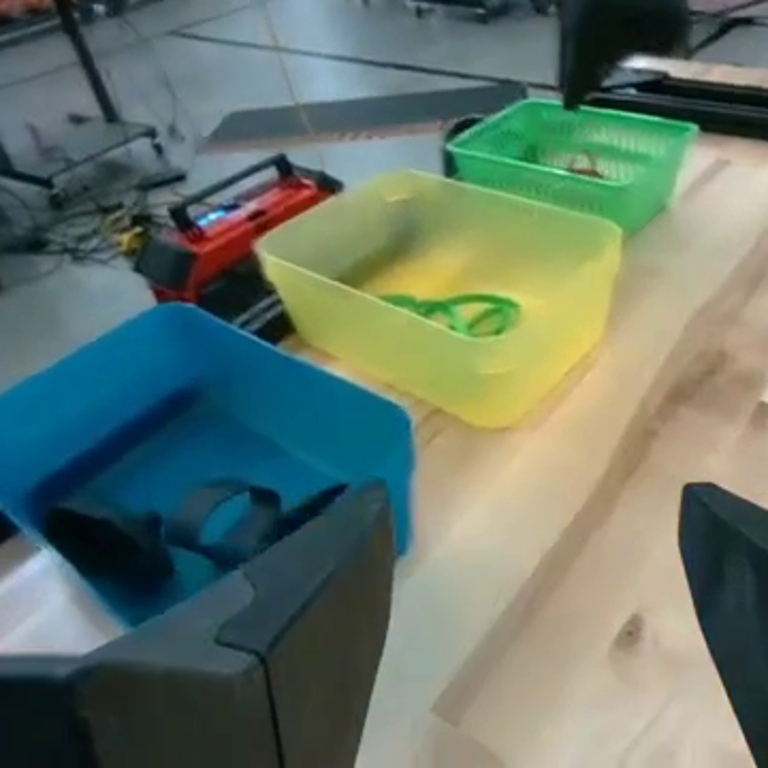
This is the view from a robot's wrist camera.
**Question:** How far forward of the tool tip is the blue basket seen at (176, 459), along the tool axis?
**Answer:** In the pointing direction, the distance still to close between the jaws and the blue basket seen at (176, 459) is 23.2cm.

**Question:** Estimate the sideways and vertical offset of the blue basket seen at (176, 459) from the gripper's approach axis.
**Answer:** The alignment correction needed for the blue basket seen at (176, 459) in the end effector's frame is 17.0cm to the left and 10.3cm down.

